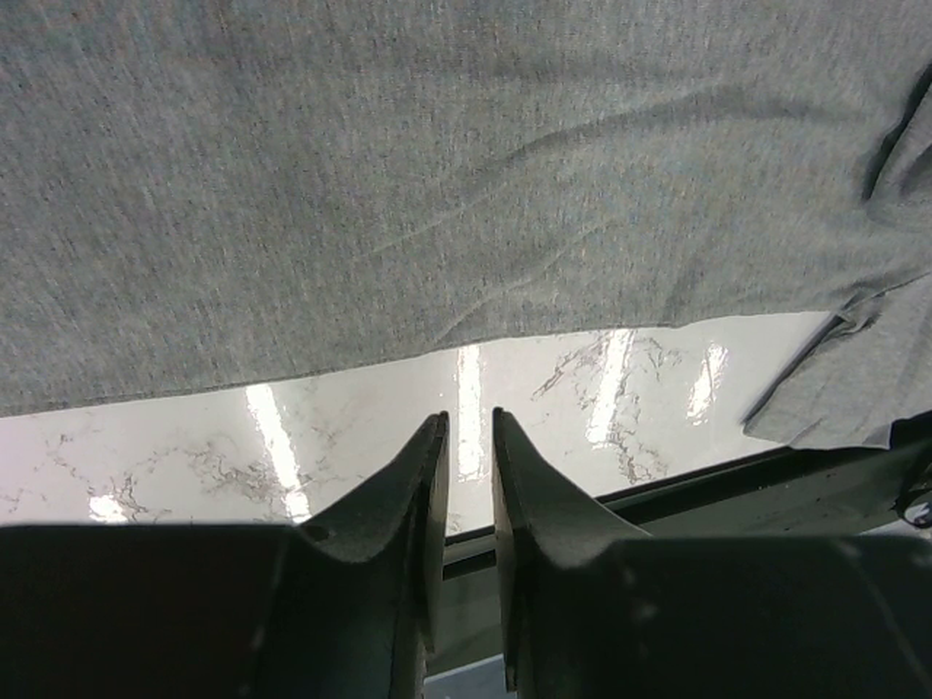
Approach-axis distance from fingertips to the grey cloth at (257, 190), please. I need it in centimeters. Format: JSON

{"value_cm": 5.6}

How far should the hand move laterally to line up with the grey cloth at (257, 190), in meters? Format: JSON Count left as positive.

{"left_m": 0.059}

